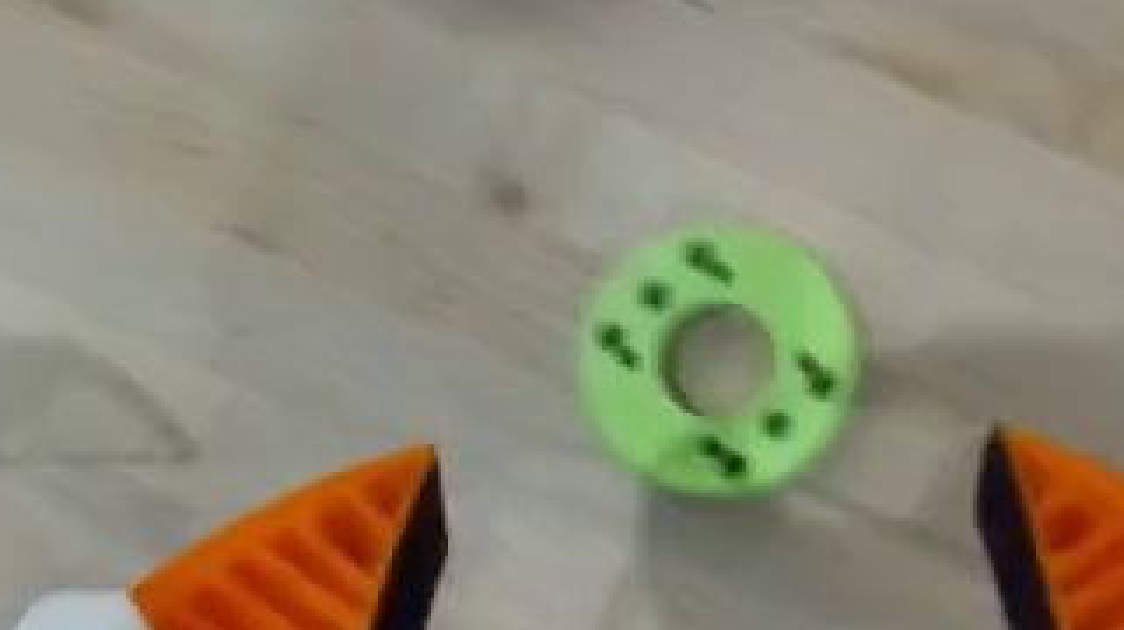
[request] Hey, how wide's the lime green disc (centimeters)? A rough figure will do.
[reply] Approx. 9 centimetres.
